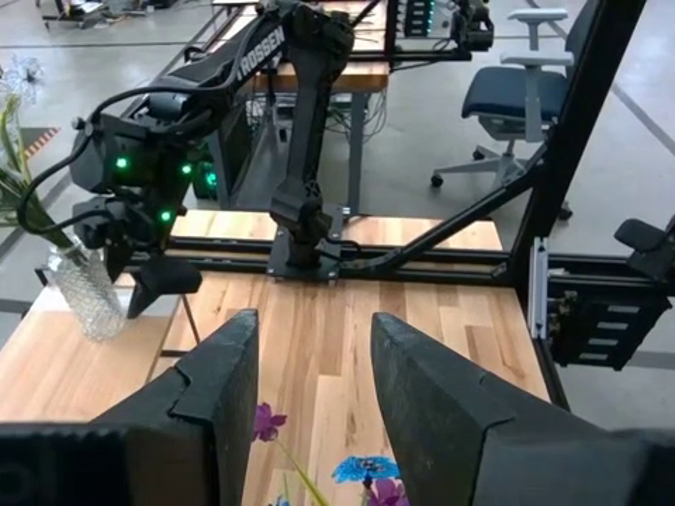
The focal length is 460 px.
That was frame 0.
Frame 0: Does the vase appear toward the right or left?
left
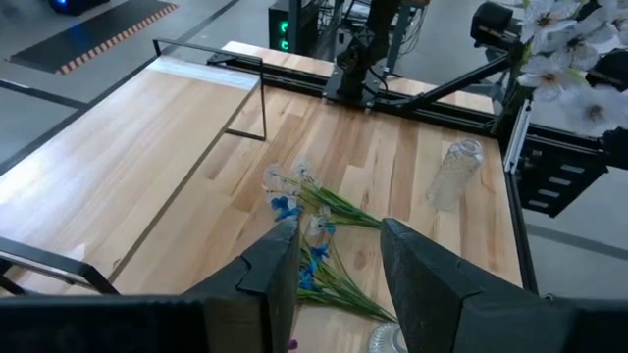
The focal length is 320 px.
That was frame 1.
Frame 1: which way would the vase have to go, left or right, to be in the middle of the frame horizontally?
left
